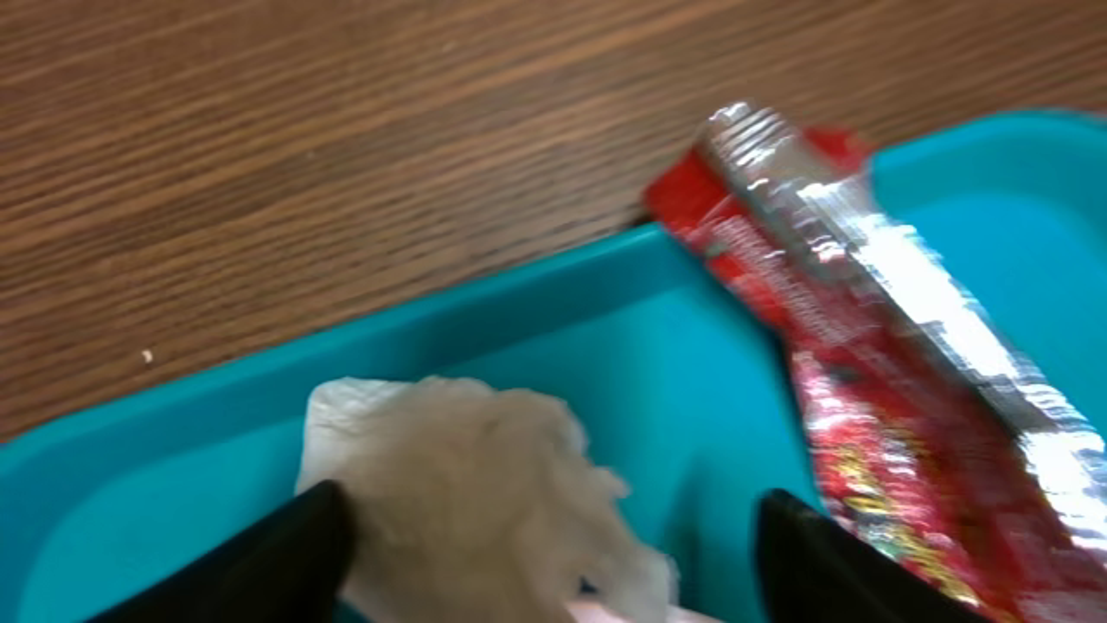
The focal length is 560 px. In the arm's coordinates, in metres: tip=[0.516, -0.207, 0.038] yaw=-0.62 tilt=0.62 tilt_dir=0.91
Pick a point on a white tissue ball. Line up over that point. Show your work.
White tissue ball: at (459, 494)
Going straight down, the gripper lands at: (549, 512)
Offset right in the picture ≈ -0.015 m
Offset up in the picture ≈ 0.004 m
Picture right, in the arm's axes = (cos(yaw), sin(yaw)) = (cos(-0.62), sin(-0.62)) = (0.814, -0.581)
Picture up, in the arm's axes = (-sin(yaw), cos(yaw)) = (0.581, 0.814)
Move = offset right × picture right + offset up × picture up = -0.015 × (0.814, -0.581) + 0.004 × (0.581, 0.814) = (-0.010, 0.012) m
Goal = tip + move = (0.516, -0.207) + (-0.010, 0.012) = (0.506, -0.195) m
Length of the move = √((-0.010)² + 0.012²) = 0.016 m
Lined up before the move (within 0.02 m)? 0.016 < 0.02, so yes
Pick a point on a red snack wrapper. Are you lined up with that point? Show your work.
Red snack wrapper: at (883, 348)
Going straight down, the gripper lands at: (549, 512)
Offset right in the picture ≈ 0.063 m
Offset up in the picture ≈ 0.029 m
Picture right, in the arm's axes = (cos(yaw), sin(yaw)) = (cos(-0.62), sin(-0.62)) = (0.814, -0.581)
Picture up, in the arm's axes = (-sin(yaw), cos(yaw)) = (0.581, 0.814)
Move = offset right × picture right + offset up × picture up = 0.063 × (0.814, -0.581) + 0.029 × (0.581, 0.814) = (0.068, -0.013) m
Goal = tip + move = (0.516, -0.207) + (0.068, -0.013) = (0.584, -0.220) m
Length of the move = √(0.068² + (-0.013)²) = 0.069 m
Lined up (within 0.02 m)? 0.069 ≥ 0.02, so no
